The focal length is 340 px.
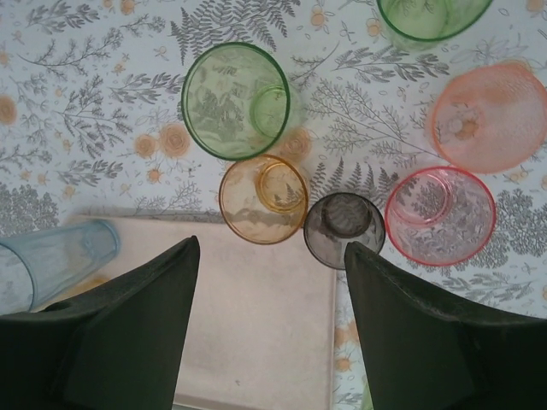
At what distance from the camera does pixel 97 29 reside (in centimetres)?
40.4

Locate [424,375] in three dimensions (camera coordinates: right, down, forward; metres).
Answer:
(0.032, 0.037, 0.071)

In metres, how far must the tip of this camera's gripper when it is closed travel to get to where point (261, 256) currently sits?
0.264

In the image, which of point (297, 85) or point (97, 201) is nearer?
point (297, 85)

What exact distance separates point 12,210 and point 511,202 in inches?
25.52

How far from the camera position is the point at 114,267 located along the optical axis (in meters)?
0.465

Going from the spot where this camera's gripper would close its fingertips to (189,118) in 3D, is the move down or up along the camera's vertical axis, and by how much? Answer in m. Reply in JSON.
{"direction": "up", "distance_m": 0.084}

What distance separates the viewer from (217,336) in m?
0.447

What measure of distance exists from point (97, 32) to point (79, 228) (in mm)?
239

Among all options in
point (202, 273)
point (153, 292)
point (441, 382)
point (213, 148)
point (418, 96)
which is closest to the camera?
point (441, 382)

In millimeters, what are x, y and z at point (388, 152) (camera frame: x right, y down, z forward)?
(119, -54, 354)

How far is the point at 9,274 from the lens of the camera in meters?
0.322

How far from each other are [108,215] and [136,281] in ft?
1.331

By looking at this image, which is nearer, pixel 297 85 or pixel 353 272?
pixel 353 272

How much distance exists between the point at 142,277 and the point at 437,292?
0.081 metres

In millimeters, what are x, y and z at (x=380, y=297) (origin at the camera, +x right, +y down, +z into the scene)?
(31, 28, 99)

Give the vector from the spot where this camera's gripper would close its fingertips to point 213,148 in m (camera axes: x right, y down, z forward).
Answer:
(-0.045, -0.061, 0.105)

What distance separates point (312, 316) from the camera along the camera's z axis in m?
0.408

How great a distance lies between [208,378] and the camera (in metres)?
0.465

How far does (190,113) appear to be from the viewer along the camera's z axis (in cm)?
25.5

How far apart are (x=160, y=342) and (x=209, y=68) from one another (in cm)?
20.6

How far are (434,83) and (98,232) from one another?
1.388 feet

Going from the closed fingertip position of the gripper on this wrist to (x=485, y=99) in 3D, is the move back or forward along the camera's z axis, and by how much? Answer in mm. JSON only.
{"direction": "forward", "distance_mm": 103}

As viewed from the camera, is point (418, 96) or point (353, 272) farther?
point (418, 96)

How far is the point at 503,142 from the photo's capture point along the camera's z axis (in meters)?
0.243

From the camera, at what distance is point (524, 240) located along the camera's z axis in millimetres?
339

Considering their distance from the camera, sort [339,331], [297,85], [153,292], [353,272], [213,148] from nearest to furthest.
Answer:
[153,292] < [353,272] < [213,148] < [297,85] < [339,331]
